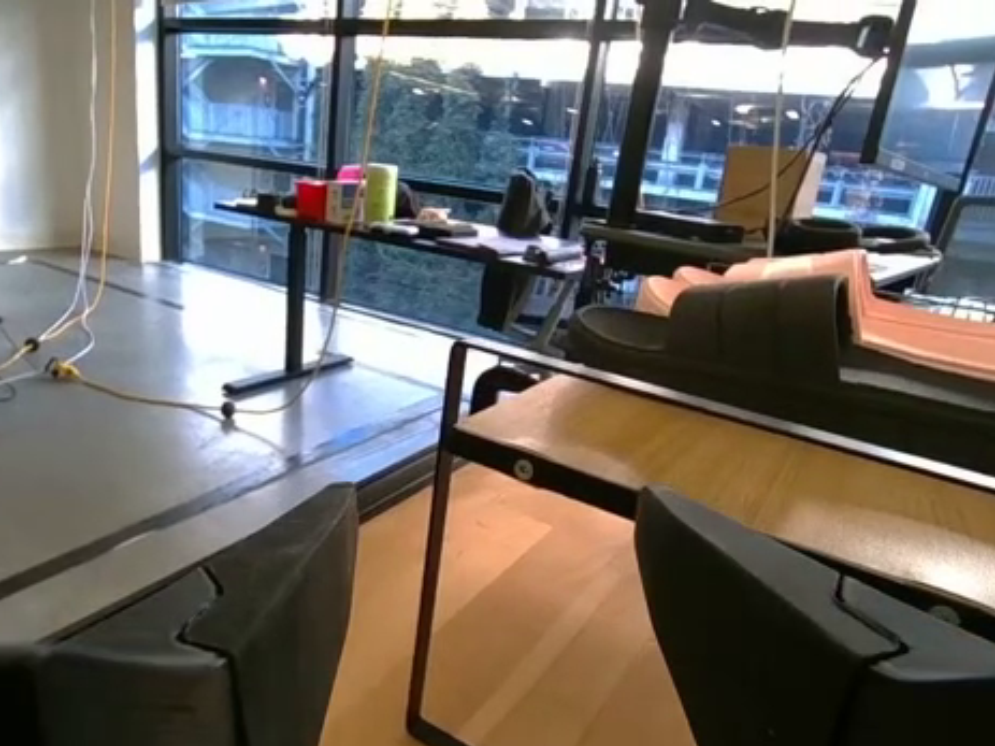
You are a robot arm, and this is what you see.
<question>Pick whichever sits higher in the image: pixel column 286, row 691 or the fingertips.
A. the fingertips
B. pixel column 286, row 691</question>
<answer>A</answer>
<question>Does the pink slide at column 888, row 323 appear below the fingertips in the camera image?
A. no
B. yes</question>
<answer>A</answer>
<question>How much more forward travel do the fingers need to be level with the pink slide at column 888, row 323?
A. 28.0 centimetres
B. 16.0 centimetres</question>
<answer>A</answer>
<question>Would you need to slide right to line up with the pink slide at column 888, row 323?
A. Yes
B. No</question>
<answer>A</answer>
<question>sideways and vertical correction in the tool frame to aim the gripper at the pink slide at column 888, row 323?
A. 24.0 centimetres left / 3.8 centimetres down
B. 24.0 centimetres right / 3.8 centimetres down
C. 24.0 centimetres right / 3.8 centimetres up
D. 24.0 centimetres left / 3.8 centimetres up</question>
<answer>B</answer>
